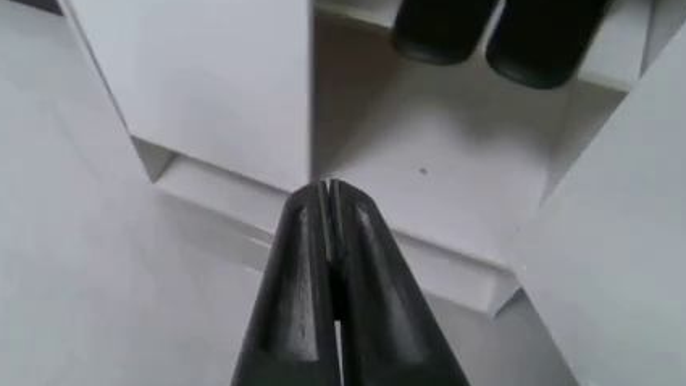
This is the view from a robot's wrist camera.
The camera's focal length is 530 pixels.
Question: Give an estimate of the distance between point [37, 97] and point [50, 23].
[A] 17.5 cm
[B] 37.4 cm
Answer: A

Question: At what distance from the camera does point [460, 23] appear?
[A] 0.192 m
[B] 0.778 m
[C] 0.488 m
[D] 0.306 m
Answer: C

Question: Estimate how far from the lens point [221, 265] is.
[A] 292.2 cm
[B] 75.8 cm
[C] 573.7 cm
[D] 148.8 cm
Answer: B

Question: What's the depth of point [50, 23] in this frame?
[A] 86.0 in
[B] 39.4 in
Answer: B

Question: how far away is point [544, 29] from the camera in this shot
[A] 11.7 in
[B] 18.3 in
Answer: B

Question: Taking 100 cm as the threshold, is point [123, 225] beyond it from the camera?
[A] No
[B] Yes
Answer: A

